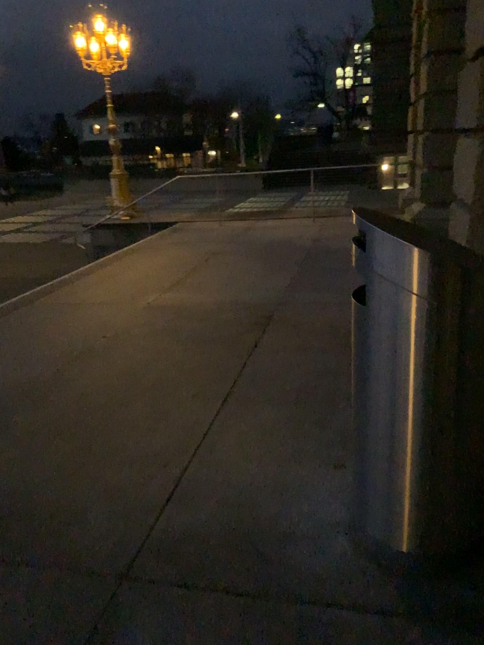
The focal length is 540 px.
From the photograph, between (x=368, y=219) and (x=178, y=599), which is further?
(x=178, y=599)

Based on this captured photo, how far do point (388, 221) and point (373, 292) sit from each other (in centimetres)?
23

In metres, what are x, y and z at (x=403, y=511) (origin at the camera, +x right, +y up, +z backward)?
(0.57, -0.68, -1.88)

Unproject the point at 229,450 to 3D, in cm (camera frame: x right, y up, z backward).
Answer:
(-6, -70, -278)

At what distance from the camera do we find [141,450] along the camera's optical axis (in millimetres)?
2834

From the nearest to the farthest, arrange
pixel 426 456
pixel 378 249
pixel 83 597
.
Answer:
pixel 378 249
pixel 426 456
pixel 83 597

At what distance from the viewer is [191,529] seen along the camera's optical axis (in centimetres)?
223

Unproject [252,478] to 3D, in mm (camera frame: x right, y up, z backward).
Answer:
(53, -772, -2537)

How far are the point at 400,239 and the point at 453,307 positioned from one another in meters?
0.26

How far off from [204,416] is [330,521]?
1142mm

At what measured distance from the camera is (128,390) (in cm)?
356

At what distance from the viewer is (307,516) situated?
225 centimetres

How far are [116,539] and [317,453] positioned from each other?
1.05 metres

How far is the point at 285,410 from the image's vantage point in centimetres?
316

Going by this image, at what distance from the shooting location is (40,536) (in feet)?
7.41

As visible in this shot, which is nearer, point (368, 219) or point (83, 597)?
point (368, 219)

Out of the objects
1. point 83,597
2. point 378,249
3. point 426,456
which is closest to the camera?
point 378,249

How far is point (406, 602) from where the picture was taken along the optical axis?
182 centimetres

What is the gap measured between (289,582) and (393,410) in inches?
29.0

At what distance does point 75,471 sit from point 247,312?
2.56m

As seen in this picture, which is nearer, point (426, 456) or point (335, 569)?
point (426, 456)

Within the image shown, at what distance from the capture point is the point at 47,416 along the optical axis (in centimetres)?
330

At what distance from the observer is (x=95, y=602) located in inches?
74.9
